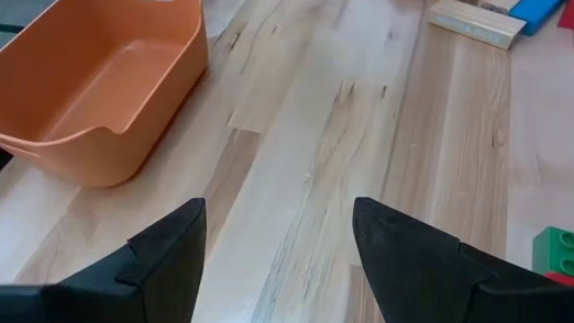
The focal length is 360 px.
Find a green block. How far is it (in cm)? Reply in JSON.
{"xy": [564, 249], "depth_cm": 19.2}
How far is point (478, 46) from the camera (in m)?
0.316
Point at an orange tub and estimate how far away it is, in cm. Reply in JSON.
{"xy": [73, 97], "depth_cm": 36.1}
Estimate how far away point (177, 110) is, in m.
0.335
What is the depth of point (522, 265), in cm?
20.7
